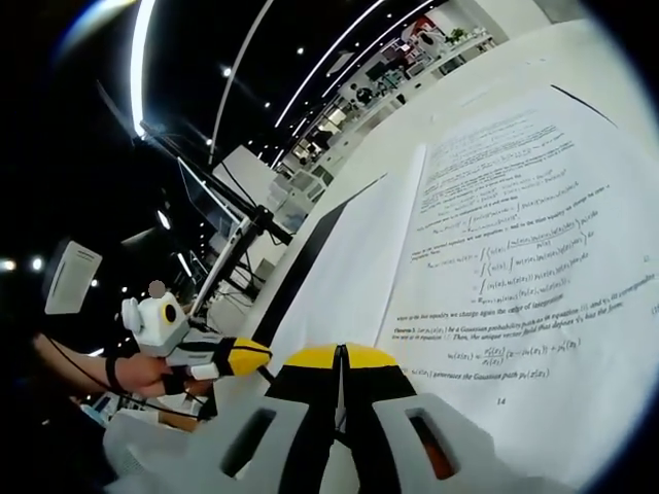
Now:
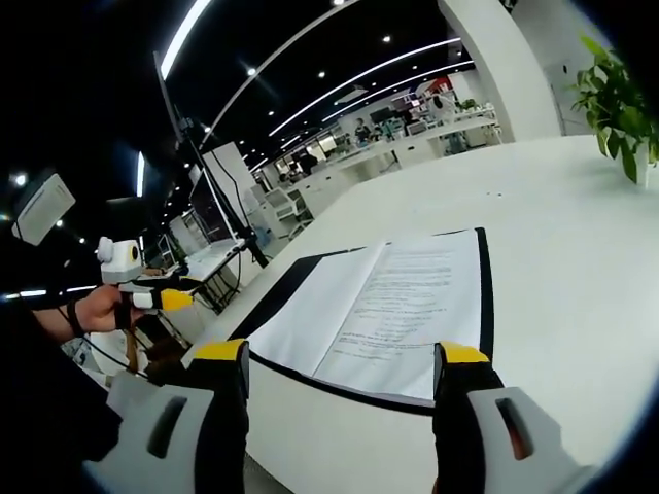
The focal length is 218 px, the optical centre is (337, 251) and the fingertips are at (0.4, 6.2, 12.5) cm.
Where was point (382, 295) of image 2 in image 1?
[459, 209]
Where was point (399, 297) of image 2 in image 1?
[496, 200]
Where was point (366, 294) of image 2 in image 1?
[424, 219]
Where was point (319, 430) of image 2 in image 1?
out of view
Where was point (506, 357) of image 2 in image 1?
out of view
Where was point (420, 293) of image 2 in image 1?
[534, 178]
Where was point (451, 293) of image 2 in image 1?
[589, 154]
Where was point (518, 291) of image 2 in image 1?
out of view
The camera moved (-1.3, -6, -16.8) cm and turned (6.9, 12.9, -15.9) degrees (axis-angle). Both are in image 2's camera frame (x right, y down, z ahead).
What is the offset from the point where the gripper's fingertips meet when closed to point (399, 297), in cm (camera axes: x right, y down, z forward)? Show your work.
In image 1: (496, 200)
Lens distortion: too large to triangulate
Depth by eye ≈ 29.3 cm
Right of the camera ≈ 8.6 cm
Down from the camera ≈ 6.5 cm
From the fingertips = (right, down, depth) - fingertips = (8.6, 6.5, 29.3) - (0.4, 6.2, 12.5) = (8.2, 0.3, 16.8) cm
Would the fingertips close on that exact spot? no
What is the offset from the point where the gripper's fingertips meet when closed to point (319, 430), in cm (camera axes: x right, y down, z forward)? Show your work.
In image 1: out of view, so can't triangulate
Depth by eye ≈ 17.6 cm
Right of the camera ≈ -1.9 cm
Down from the camera ≈ 19.4 cm
From the fingertips = (right, down, depth) - fingertips = (-1.9, 19.4, 17.6) - (0.4, 6.2, 12.5) = (-2.3, 13.2, 5.1) cm
Would the fingertips close on that exact spot? no
